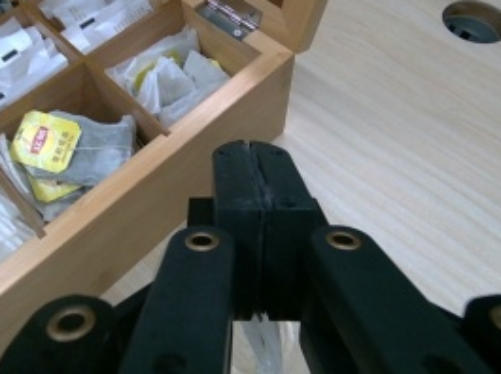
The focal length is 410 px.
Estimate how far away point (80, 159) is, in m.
0.21
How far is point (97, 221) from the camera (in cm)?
17.8
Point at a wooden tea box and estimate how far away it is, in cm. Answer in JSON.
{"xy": [86, 248], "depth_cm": 18.4}
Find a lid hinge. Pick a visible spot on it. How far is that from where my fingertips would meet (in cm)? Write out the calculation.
Where the fingertips would meet: pixel (243, 170), depth ≈ 11.2 cm
Lid hinge: pixel (227, 10), depth ≈ 23.7 cm
Ahead = object depth − fingertip depth = 23.7 − 11.2 = 12.5 cm
Right of the fingertips ≈ 0.1 cm
Down from the fingertips ≈ -8.5 cm
Straight-line distance = √(ahead² + right² + down²) = √(12.5² + 0.1² + (-8.5)²) = 15.1 cm
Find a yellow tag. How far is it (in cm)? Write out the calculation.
Position in the image: (48, 133)
Edge pixels: (18, 133), (73, 149)
Span in the image = √((73 − 18)² + (149 − 133)²) = 57 px
Real span ≈ 3.0 cm
Depth = focal length × real span ÷ span in the image = 410 × 3.0 ÷ 57 = 21.6 cm
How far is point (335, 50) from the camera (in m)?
0.32
